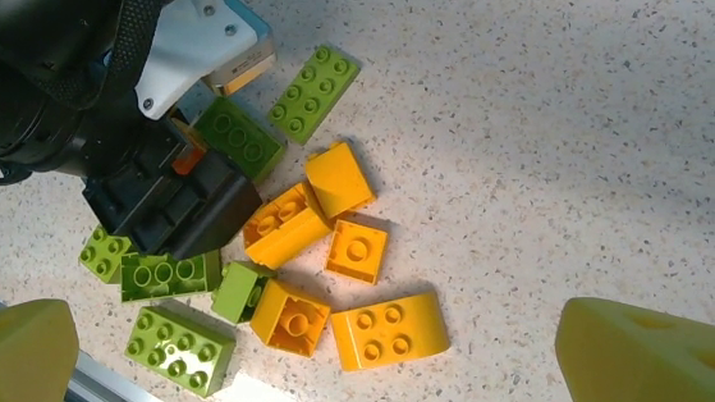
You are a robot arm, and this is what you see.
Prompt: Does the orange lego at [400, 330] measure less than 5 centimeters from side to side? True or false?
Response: True.

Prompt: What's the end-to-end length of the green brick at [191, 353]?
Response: 6.5 centimeters.

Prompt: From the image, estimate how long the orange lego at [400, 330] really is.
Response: 6.1 centimeters.

